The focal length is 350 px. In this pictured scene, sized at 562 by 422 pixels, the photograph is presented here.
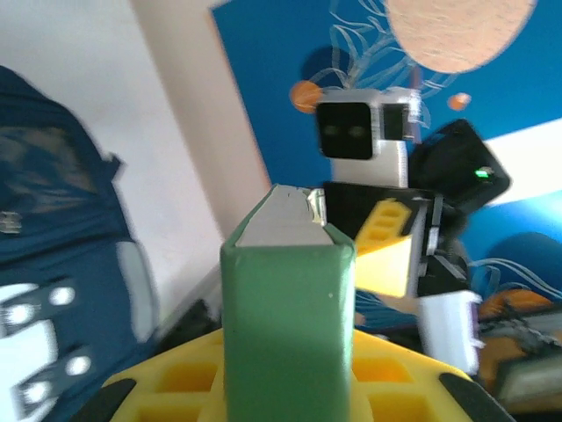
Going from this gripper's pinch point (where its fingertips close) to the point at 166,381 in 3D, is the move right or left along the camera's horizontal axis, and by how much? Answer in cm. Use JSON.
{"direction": "left", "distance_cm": 2.6}

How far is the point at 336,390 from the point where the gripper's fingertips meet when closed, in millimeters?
40

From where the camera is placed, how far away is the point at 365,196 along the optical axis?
0.769 ft

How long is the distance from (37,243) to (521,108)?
741 millimetres

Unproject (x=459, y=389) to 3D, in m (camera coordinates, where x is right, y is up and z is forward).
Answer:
(0.032, -0.032, 0.061)

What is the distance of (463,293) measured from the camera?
34.5 cm

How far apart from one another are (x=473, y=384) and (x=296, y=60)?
0.701m

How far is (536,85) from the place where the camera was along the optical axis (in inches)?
23.62

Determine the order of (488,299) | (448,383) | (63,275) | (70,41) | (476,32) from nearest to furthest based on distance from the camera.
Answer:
1. (448,383)
2. (63,275)
3. (70,41)
4. (476,32)
5. (488,299)

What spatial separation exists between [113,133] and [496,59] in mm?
657

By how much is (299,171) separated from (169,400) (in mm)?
691

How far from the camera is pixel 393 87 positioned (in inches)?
25.66

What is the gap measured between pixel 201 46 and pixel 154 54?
0.108 m

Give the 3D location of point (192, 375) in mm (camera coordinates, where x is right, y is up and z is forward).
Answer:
(-17, -31, 64)

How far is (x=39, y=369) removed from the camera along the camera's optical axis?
0.252 meters

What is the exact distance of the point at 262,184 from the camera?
76.5cm

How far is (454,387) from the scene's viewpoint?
62 mm

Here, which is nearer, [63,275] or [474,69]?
[63,275]

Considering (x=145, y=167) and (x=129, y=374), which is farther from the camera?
(x=145, y=167)

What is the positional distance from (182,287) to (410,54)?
1.916ft

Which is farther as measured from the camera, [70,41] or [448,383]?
[70,41]

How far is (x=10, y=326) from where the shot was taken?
0.771 ft

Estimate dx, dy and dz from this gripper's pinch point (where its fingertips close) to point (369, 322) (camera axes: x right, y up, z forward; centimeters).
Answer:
(18.8, -21.1, 65.5)

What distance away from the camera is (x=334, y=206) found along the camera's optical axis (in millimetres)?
248

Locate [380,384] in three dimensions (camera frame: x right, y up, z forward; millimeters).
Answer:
(17, -31, 61)

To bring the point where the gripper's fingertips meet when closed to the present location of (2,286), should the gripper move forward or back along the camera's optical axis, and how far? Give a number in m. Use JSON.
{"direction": "forward", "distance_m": 0.141}

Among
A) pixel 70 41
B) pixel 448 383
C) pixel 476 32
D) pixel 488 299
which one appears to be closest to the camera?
pixel 448 383
